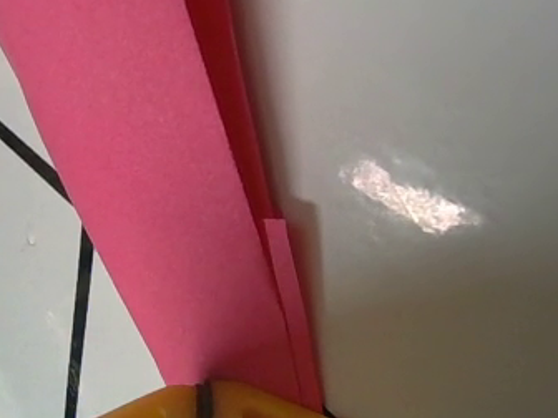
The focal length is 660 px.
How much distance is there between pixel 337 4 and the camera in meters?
0.07

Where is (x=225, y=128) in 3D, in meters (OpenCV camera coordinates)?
(-0.006, -0.009, 0.075)

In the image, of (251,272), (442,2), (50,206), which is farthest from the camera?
(50,206)

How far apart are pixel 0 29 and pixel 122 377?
0.211 feet

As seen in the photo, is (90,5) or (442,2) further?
(90,5)

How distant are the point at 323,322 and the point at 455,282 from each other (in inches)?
0.74

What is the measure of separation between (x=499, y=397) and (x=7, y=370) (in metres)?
0.12

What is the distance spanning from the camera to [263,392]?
0.09 meters

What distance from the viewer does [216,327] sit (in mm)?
89

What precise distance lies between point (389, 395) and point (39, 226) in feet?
0.25

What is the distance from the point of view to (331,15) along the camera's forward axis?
0.07 metres

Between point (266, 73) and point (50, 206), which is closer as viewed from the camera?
point (266, 73)

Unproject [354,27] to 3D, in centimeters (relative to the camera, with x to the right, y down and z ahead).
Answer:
(0.7, -1.8, 6.5)

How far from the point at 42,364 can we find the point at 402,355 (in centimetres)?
9.4

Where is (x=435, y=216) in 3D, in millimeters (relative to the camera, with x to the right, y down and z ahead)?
(15, 1, 65)

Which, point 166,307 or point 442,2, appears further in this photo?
point 166,307

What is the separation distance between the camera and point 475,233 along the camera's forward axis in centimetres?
6.3

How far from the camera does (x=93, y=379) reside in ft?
0.41

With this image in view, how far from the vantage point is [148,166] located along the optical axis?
86 mm

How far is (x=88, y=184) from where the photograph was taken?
0.10 m

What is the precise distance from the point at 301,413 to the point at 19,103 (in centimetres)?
7.5

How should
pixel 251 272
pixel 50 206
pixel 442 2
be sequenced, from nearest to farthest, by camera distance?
pixel 442 2 < pixel 251 272 < pixel 50 206

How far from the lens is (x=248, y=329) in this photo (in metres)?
0.09
